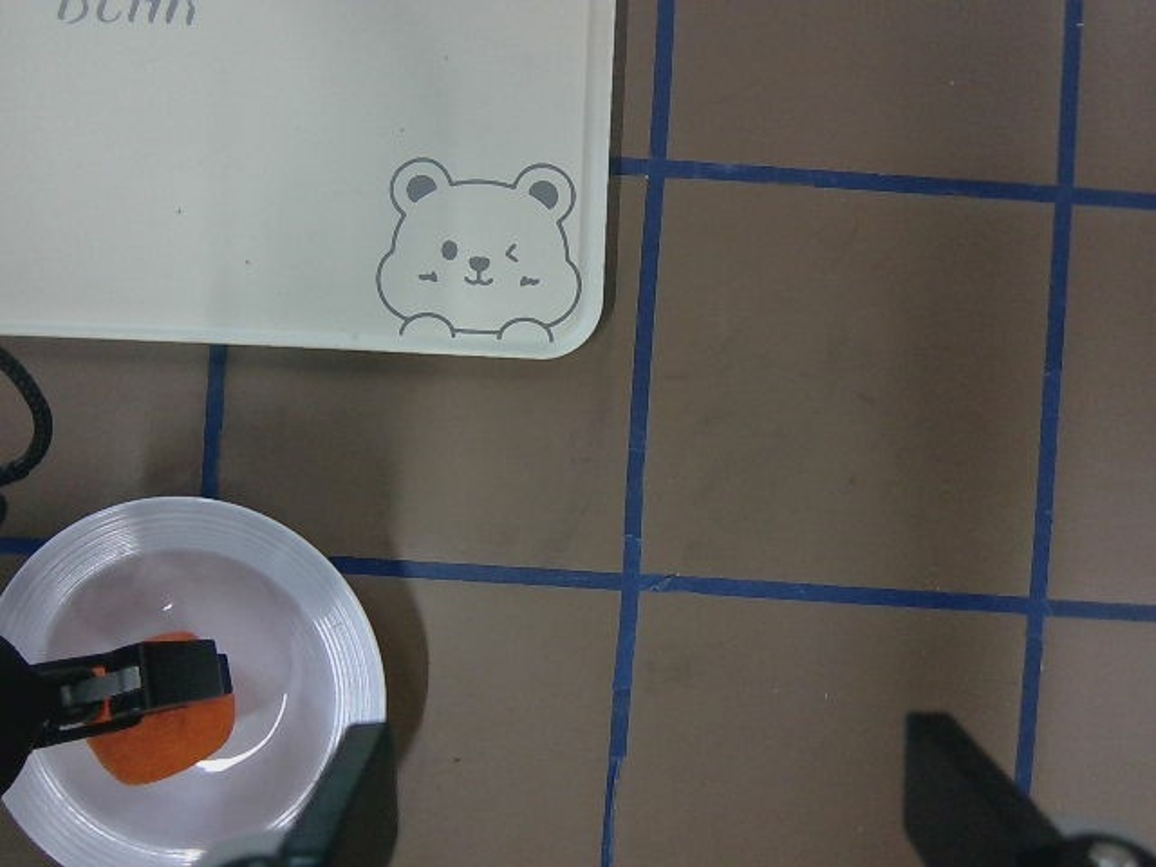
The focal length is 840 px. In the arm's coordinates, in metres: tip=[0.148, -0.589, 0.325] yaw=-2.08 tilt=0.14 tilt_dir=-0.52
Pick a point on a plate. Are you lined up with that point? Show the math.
Plate: at (170, 564)
Spot straight below the gripper: (604, 557)
Gap right in the image ≈ -0.240 m
Gap up in the image ≈ 0.003 m
Image right, in the arm's axes = (cos(yaw), sin(yaw)) = (cos(-2.08), sin(-2.08)) = (-0.487, -0.873)
Image up, in the arm's axes = (-sin(yaw), cos(yaw)) = (0.873, -0.487)
Move = gap right × image right + gap up × image up = -0.240 × (-0.487, -0.873) + 0.003 × (0.873, -0.487) = (0.119, 0.208) m
Goal = tip + move = (0.148, -0.589) + (0.119, 0.208) = (0.267, -0.381) m
Length of the move = √(0.119² + 0.208²) = 0.240 m
Lined up (within 0.02 m)? 0.240 ≥ 0.02, so no
